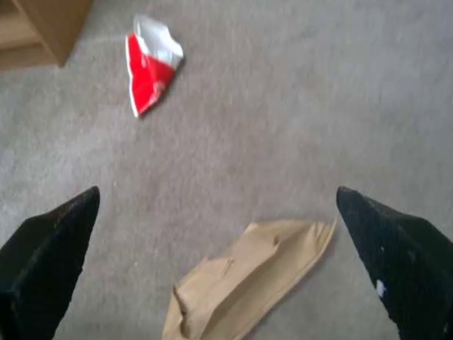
To pick up the crushed red-and-white cup at [151, 70], how wide is it across? No need to be exact.

Roughly 4 inches.

Looking at this photo, what's the depth of the brown paper scrap at [243, 286]? No need to be exact.

Roughly 11 inches.

